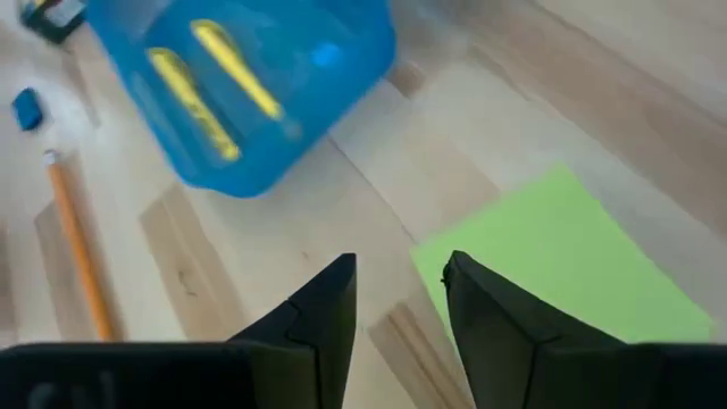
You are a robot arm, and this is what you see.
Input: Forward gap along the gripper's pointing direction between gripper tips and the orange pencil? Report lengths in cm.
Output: 15.2 cm
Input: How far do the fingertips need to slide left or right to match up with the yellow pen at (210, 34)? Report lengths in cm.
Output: 11.4 cm to the left
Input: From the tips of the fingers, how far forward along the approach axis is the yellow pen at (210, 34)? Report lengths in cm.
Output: 16.5 cm
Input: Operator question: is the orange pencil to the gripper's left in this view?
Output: Yes
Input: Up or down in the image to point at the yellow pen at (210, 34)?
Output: Up
